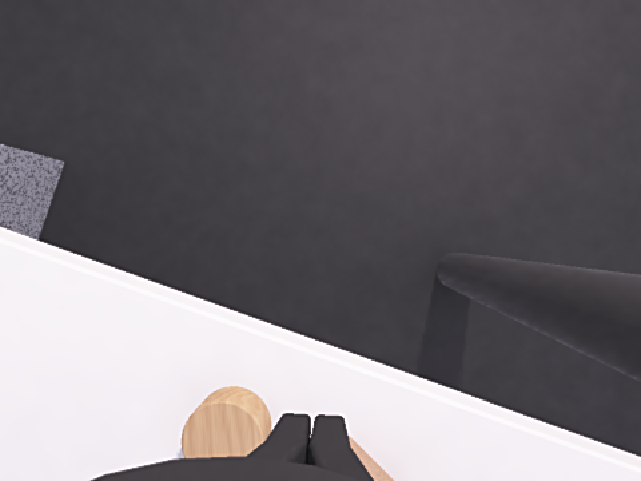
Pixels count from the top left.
- Camera distance of the cylinder at 226,425? Tell me briefly.
- Somewhere near 24.8 centimetres.
- I need to know which of point 333,408 and point 425,198 is farther from the camera. Tell me briefly.
- Farther: point 425,198
- checking depth order, point 150,91 or point 461,433 nearer the camera? Answer in a sentence.
- Point 461,433 is closer.
